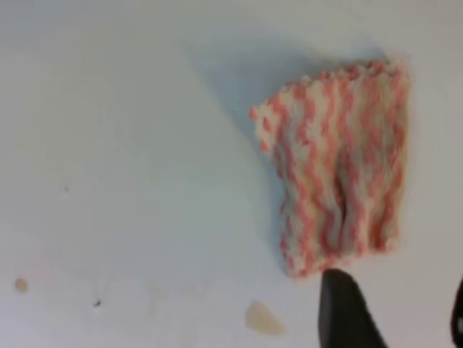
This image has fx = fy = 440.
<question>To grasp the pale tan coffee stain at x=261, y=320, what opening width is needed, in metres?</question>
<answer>0.015</answer>
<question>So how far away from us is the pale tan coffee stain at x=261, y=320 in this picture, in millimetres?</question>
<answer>280</answer>
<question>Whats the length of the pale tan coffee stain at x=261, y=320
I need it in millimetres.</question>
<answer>24</answer>
